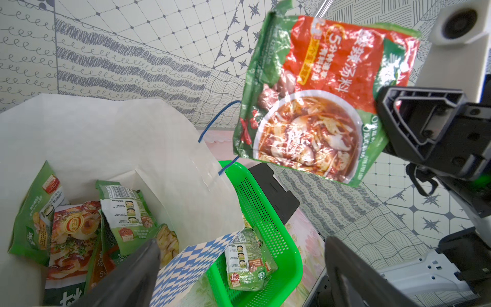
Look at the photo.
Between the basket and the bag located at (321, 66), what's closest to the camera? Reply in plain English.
Of the basket and the bag located at (321, 66), the one in front from the camera's view is the bag.
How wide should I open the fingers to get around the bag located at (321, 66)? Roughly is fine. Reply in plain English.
The bag located at (321, 66) has a width of 110 mm.
